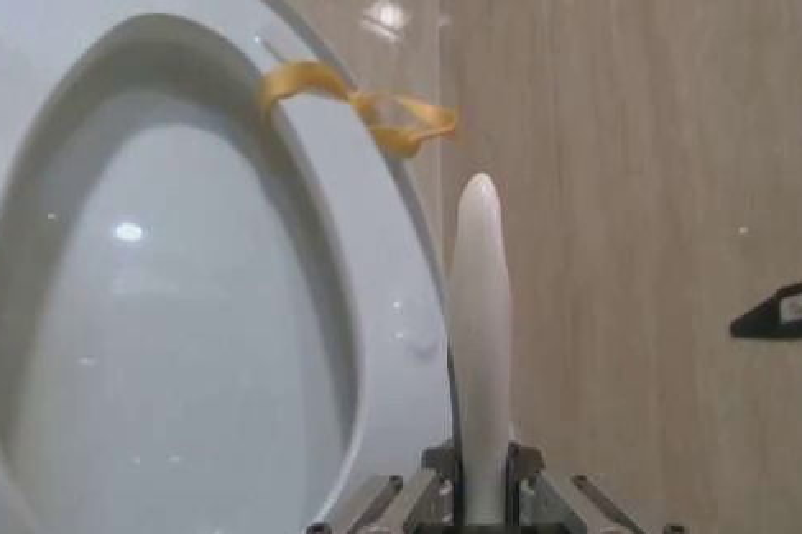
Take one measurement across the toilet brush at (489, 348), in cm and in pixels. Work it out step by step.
Real span ~ 1.9 cm
Edge pixels: (451, 349), (512, 348)
Span in the image = sqrt((512 - 451)**2 + (349 - 348)**2) = 61 px
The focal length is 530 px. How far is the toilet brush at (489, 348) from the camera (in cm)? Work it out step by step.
Distance = focal length * real span / span in the image = 530 * 1.9 / 61 = 16.5 cm
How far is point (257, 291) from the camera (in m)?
0.409
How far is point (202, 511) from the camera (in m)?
0.349
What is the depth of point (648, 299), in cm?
63.7
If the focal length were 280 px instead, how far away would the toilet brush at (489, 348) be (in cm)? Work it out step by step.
Distance = focal length * real span / span in the image = 280 * 1.9 / 61 = 8.7 cm
